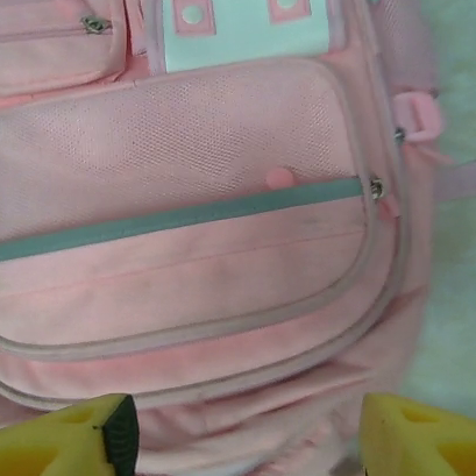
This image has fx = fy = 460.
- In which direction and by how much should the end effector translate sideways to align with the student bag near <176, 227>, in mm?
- Left: 33mm
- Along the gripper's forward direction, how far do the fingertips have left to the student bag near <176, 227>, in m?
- 0.136m
